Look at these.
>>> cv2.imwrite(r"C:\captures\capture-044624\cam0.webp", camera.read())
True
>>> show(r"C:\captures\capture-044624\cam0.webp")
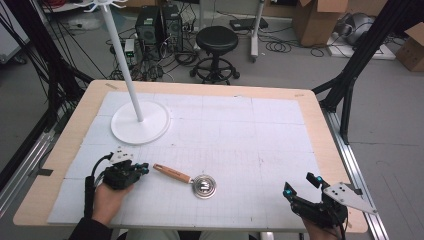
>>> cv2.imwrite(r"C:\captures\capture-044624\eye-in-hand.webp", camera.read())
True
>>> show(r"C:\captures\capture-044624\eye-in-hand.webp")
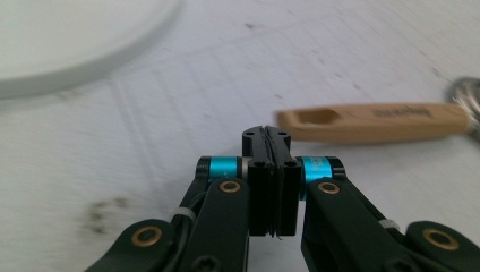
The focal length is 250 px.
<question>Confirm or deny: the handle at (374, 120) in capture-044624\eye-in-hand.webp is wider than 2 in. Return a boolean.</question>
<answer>False</answer>
